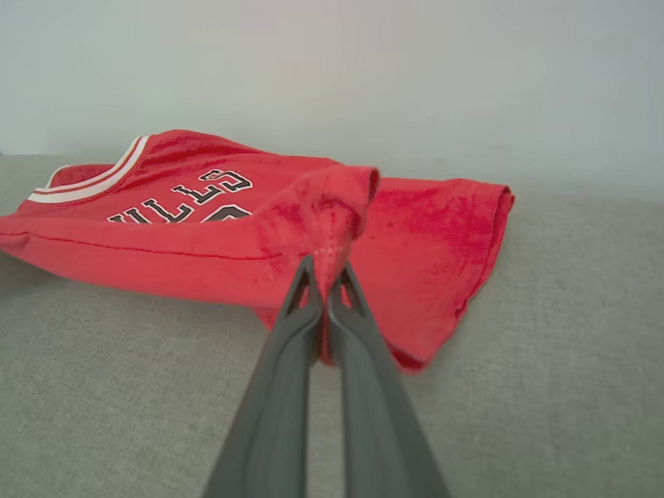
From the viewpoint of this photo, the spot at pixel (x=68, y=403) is 20 cm away.
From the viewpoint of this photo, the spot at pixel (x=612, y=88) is 36 cm away.
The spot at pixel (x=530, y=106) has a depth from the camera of 39 cm.
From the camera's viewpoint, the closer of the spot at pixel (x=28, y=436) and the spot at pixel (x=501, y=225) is the spot at pixel (x=28, y=436).
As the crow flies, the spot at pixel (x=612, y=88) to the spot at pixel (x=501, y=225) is 24 cm.
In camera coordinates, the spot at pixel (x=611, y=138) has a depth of 39 cm.
